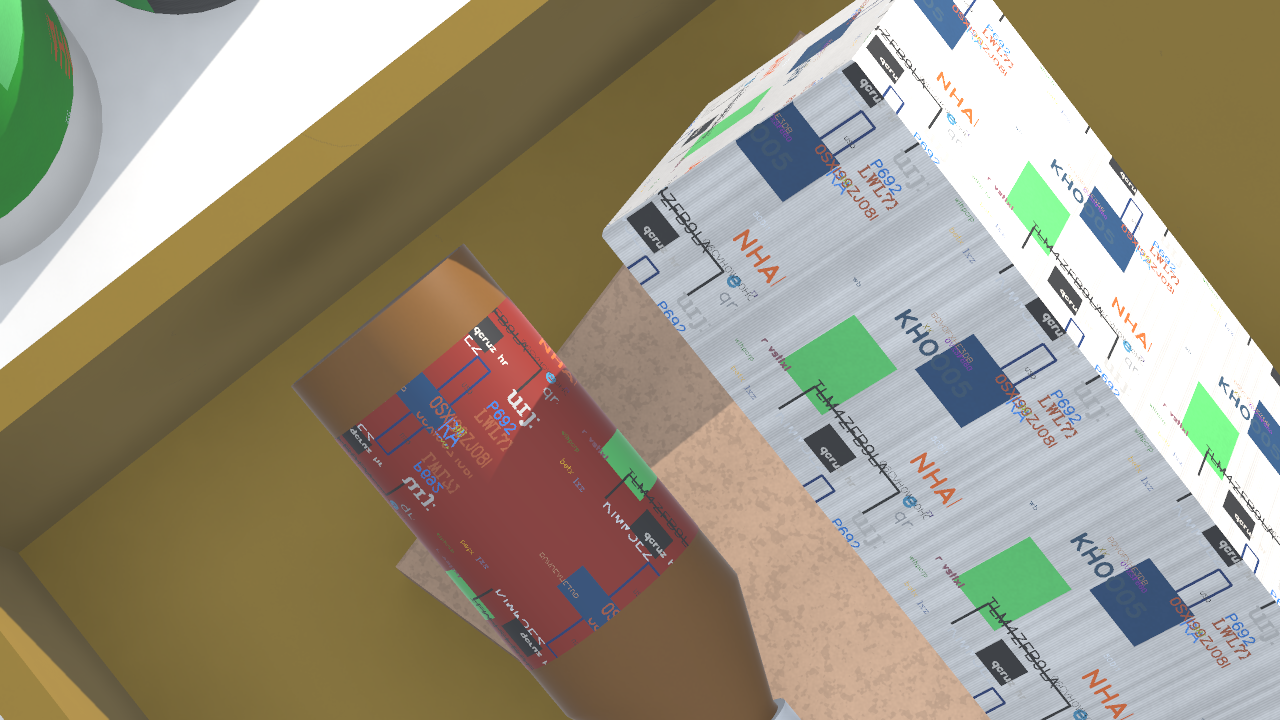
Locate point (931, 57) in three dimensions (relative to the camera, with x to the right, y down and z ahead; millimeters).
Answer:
(57, -59, 603)

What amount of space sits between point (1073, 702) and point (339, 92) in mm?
255

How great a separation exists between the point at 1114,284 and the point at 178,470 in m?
0.251

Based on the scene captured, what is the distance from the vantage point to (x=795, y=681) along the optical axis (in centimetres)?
70.9

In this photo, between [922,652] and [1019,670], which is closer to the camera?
[1019,670]

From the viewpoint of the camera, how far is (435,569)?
713 millimetres

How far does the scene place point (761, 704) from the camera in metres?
0.679

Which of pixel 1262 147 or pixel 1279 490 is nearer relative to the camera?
pixel 1279 490

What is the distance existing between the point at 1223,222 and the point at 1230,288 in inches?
0.65

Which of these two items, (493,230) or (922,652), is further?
(493,230)

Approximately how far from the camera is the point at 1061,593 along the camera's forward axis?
0.615 meters

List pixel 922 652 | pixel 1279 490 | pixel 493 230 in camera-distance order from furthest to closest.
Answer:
pixel 493 230 > pixel 922 652 > pixel 1279 490

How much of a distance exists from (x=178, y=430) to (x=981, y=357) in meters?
0.237

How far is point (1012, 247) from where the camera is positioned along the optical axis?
589mm

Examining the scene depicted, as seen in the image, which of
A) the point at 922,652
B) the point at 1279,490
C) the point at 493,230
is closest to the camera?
the point at 1279,490

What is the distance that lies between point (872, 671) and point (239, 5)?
0.231 m

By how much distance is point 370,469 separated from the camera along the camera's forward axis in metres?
0.669

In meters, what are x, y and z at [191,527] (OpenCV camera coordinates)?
(-0.109, 0.041, 0.748)

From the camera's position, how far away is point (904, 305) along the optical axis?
598 mm

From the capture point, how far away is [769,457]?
2.350 feet

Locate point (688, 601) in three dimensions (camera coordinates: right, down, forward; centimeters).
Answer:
(1.0, 5.2, 66.5)

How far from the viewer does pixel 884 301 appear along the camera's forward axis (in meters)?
0.599
